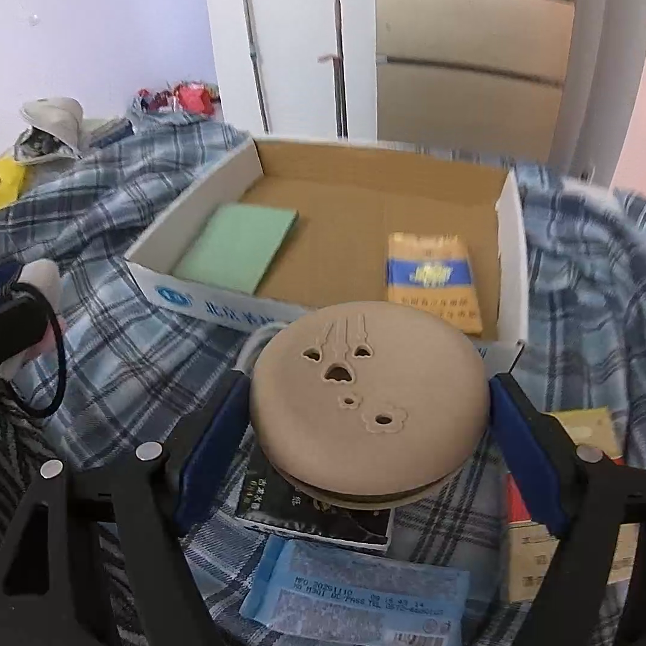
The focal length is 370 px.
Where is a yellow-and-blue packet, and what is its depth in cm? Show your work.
Pixel: (433, 280)
Edges: (386, 281), (475, 285)
Apparent size = sqrt((475 - 386)**2 + (285 - 281)**2) = 89 px
Actual size ~ 5.3 cm
Distance from the camera = focal length * actual size / apparent size = 370 * 5.3 / 89 = 22.0 cm
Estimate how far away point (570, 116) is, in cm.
127.5
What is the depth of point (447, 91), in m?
0.911
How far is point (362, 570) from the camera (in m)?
0.107
